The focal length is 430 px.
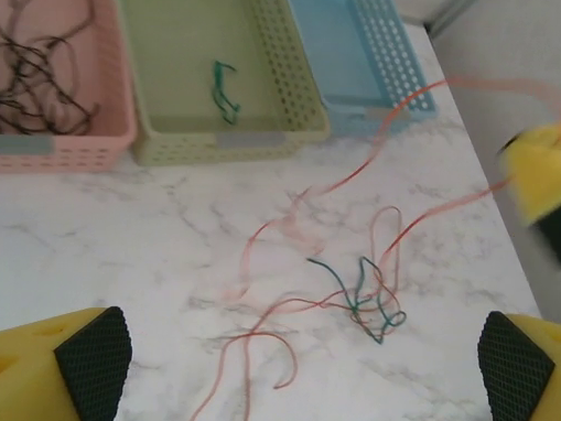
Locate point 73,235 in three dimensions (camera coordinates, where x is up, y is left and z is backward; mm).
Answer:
(-23, 191, -405)

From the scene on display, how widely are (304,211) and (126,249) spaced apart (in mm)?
214

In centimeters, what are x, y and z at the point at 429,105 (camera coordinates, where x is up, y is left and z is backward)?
(15.3, -21.6, -60.9)

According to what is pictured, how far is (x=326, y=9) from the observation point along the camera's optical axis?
27.43 inches

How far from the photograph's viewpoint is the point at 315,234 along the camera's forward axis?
0.530m

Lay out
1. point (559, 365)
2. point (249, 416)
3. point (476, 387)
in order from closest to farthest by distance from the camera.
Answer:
1. point (559, 365)
2. point (249, 416)
3. point (476, 387)

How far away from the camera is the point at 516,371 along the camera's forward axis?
7.9cm

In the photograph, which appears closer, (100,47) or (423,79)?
(100,47)

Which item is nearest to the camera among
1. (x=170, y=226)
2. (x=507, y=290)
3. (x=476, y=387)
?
(x=170, y=226)

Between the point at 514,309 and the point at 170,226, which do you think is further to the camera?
the point at 514,309

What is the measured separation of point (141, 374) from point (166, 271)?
0.096m

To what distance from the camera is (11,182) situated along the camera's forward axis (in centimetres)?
39.8

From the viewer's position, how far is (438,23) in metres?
0.854

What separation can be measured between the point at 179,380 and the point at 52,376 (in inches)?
14.15

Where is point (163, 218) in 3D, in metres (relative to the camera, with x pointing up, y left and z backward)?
(-0.008, 0.120, -0.450)

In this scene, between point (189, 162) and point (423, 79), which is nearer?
point (189, 162)

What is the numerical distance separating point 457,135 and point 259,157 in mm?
420

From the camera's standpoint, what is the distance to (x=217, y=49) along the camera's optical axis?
0.558m

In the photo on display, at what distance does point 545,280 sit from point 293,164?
0.504 m

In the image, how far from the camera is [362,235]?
563mm

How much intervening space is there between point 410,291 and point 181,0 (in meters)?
0.488

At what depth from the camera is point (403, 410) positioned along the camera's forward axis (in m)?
0.496

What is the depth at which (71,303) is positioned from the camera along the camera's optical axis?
1.263 feet
